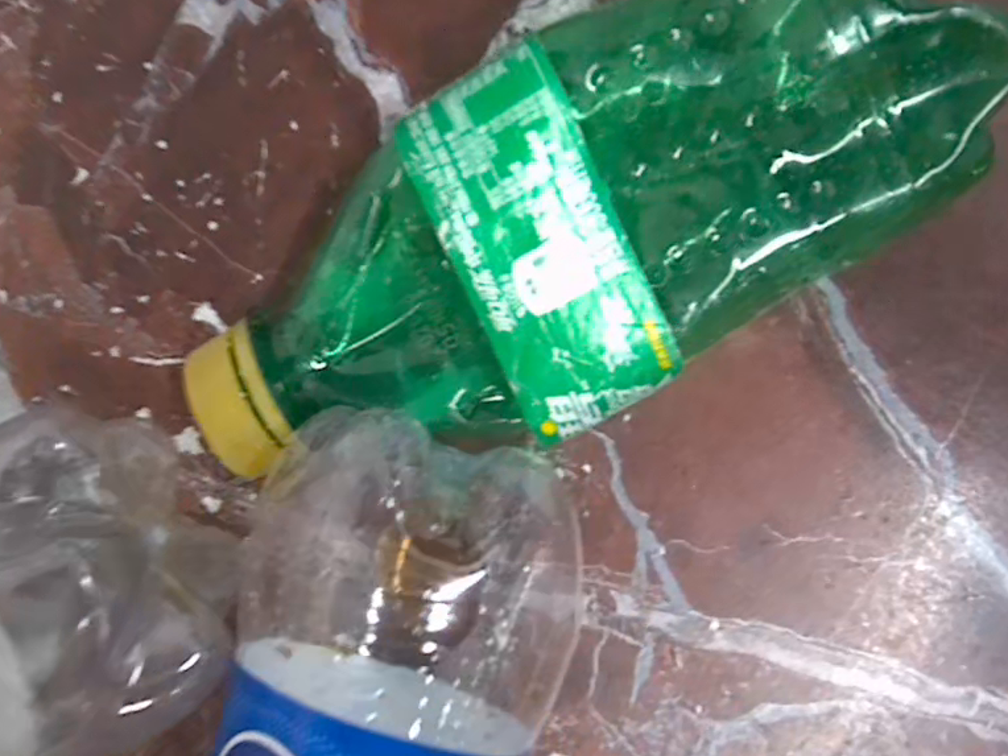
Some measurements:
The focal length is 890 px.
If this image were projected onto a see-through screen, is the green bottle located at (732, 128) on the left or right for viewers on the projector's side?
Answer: right
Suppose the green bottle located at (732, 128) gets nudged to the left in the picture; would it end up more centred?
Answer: yes
